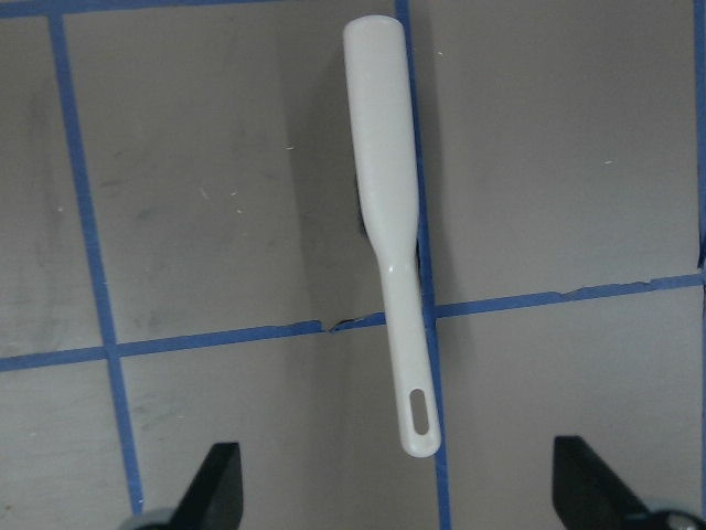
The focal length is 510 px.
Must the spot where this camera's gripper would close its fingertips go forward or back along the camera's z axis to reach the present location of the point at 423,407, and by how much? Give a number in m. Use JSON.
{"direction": "forward", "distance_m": 0.157}

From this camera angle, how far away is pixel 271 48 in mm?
358

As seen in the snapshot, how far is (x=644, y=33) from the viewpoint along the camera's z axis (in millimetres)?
388

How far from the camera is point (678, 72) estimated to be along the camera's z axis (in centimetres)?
39.6

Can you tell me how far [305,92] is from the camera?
1.196 ft

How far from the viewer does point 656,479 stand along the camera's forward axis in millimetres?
446

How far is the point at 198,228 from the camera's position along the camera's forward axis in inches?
14.52

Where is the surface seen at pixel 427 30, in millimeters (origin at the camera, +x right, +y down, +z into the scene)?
(53, -170, 368)

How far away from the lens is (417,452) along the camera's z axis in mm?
315

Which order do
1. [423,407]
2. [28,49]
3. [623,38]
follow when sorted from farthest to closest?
[623,38] → [28,49] → [423,407]

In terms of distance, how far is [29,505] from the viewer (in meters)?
0.382

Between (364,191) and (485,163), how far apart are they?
11.3cm

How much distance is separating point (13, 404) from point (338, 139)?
30.4 cm

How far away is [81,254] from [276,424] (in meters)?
0.190

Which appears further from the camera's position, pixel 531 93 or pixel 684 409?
pixel 684 409

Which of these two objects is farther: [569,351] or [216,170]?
[569,351]

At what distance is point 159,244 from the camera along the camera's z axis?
0.367m

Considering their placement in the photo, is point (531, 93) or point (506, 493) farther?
point (506, 493)

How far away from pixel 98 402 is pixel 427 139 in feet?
1.021

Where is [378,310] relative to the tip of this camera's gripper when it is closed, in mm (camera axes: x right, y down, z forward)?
(7, -24, 234)

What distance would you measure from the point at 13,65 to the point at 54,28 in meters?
0.037

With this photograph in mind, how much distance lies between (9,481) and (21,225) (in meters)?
0.191

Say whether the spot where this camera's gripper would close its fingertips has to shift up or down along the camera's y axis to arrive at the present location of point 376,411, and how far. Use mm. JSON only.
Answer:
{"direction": "down", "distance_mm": 56}

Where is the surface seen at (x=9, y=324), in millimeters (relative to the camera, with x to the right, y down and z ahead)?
(-245, 40, 362)

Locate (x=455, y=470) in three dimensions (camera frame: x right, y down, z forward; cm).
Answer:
(8.3, 16.8, 42.1)

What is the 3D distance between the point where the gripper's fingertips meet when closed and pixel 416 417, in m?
0.162

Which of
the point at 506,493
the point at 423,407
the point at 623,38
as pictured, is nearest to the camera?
the point at 423,407
